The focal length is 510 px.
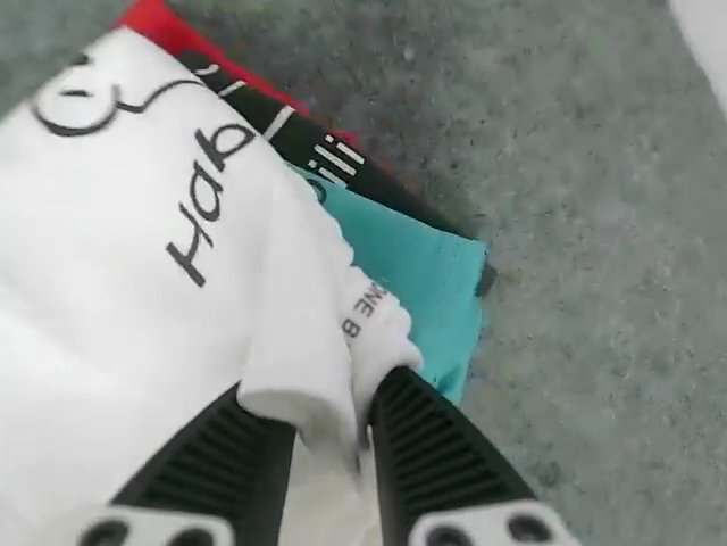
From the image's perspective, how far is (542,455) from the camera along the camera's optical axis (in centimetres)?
26.1

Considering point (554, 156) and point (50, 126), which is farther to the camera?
point (554, 156)

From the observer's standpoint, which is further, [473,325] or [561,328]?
[561,328]

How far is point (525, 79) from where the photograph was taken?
272 millimetres

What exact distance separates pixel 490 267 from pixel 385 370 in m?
0.155

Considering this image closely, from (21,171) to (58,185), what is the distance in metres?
0.012

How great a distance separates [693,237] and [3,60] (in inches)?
13.98

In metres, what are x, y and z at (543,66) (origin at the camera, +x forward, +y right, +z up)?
(0.275, 0.090, 0.111)

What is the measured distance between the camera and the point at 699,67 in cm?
29.7

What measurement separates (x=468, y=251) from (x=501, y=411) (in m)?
0.106

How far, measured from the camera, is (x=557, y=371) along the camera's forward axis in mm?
266

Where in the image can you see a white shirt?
[124, 283]

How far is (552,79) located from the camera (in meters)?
0.276

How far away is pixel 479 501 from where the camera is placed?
8.5 centimetres

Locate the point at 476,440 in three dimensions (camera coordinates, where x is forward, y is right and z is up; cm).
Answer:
(9.5, 1.9, -3.1)

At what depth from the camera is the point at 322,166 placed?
0.653ft

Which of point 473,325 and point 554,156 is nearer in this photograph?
point 473,325

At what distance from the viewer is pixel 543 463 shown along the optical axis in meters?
0.261
